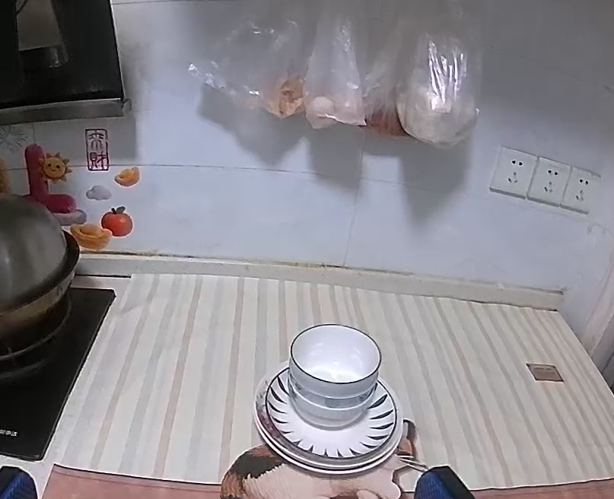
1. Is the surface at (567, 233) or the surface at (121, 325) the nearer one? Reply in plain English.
the surface at (121, 325)
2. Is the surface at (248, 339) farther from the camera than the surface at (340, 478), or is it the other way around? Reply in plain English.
The surface at (248, 339) is the more distant one.
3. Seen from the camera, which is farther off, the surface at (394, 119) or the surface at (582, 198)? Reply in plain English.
I think the surface at (582, 198).
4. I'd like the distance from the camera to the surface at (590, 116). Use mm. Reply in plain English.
786 millimetres from the camera.
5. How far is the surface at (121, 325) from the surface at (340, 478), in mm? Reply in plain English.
I get 441 millimetres.
